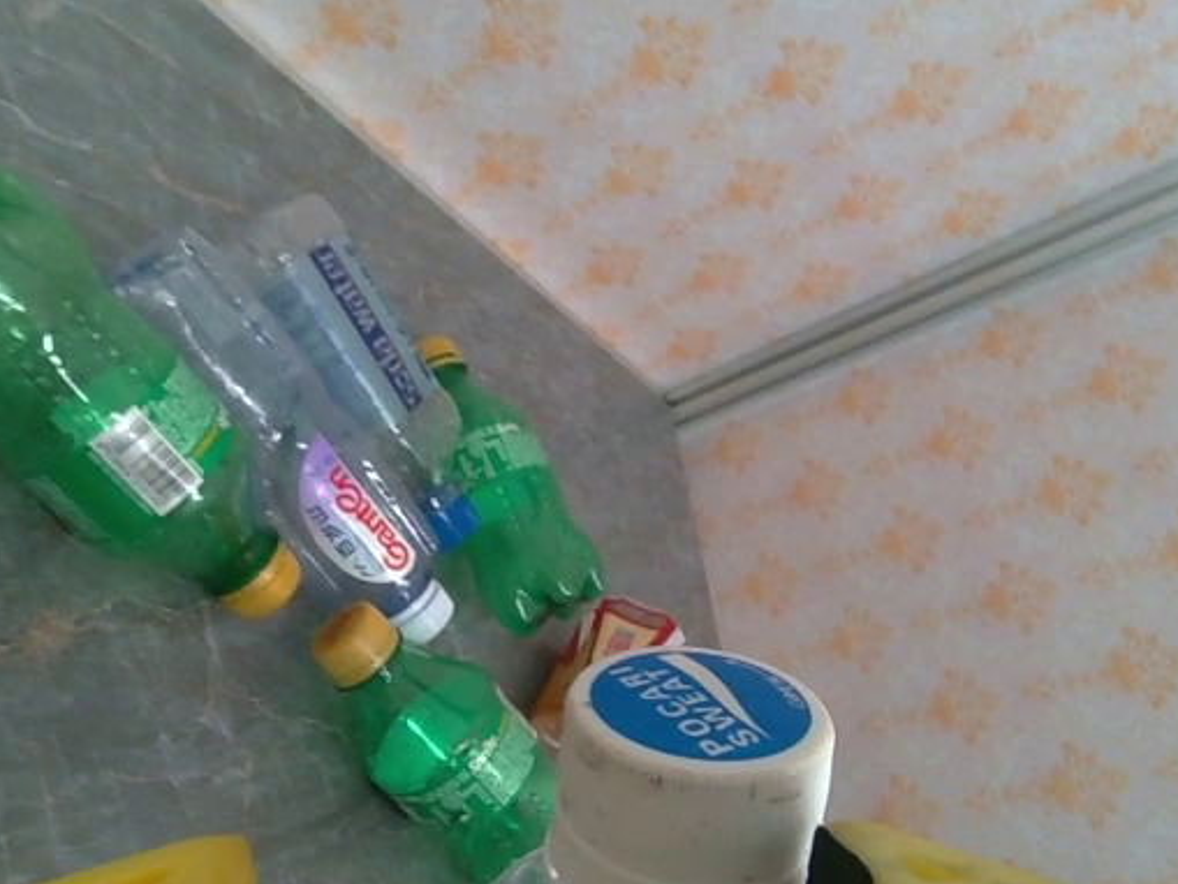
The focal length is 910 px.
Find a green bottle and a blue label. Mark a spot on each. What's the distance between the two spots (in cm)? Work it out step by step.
Green bottle: at (440, 741), depth ≈ 34.5 cm
Blue label: at (679, 702), depth ≈ 10.3 cm
Gap across the image ≈ 7.7 cm
Depth gap = 34.5 - 10.3 = 24.2 cm
Total distance = √(gap across the image² + depth gap²) = √(7.7² + 24.2²) = 25.4 cm
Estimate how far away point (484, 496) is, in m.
0.439
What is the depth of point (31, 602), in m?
0.279
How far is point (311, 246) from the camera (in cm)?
36.2
